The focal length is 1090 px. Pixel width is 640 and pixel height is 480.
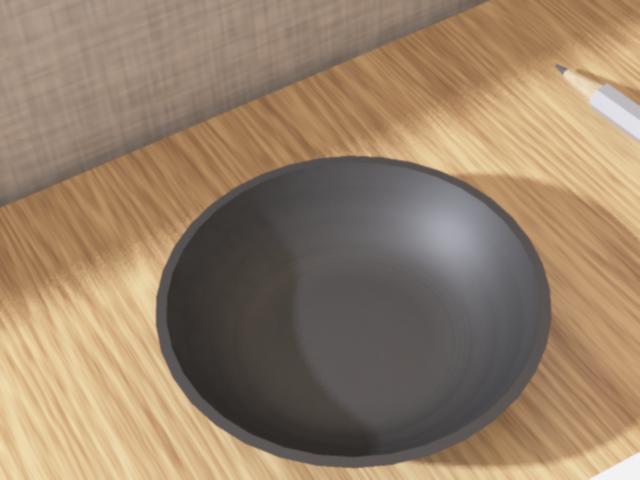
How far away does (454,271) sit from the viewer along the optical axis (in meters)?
0.323

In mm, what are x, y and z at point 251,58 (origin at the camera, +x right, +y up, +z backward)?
(-24, 63, -382)

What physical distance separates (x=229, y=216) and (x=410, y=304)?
59mm

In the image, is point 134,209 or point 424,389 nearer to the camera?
point 424,389

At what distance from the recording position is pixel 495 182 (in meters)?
0.358

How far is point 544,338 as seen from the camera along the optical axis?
0.936ft

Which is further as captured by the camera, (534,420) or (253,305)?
(253,305)

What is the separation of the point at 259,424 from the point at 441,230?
0.084 meters

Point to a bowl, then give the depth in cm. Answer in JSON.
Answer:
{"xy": [353, 311], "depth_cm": 32.0}

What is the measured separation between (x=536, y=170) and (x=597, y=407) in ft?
0.302

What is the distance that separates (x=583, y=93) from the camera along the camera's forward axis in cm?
37.7

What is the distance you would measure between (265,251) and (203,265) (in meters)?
0.022

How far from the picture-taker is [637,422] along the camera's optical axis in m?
0.296

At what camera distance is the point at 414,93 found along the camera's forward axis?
0.389m

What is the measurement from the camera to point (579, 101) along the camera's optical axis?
1.255 ft

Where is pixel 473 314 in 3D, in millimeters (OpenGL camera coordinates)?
(44, -21, -314)

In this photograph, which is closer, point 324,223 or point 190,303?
point 190,303

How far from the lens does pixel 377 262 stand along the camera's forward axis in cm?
33.2
